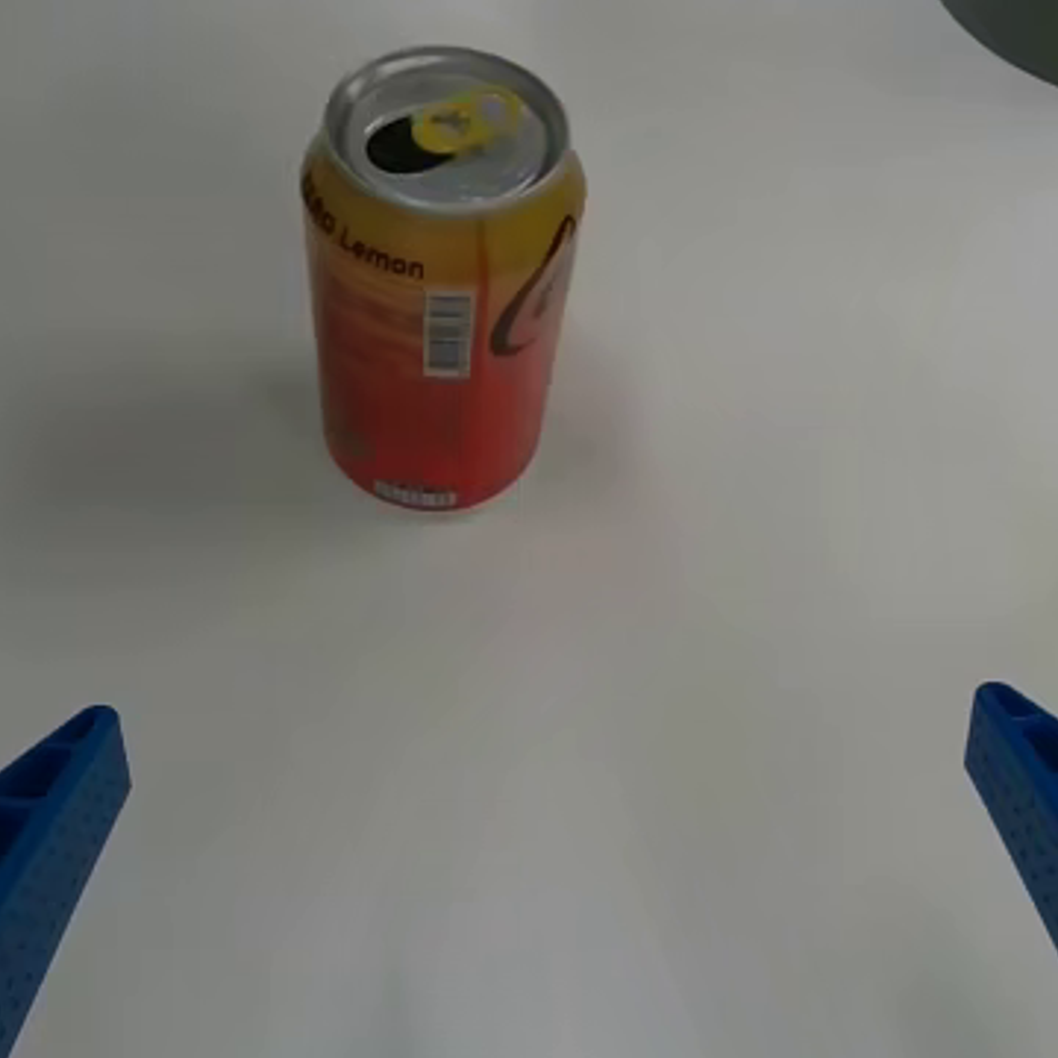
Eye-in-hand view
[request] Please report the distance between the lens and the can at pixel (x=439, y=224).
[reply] About 0.242 metres.
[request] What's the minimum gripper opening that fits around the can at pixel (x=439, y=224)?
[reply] About 0.060 metres.
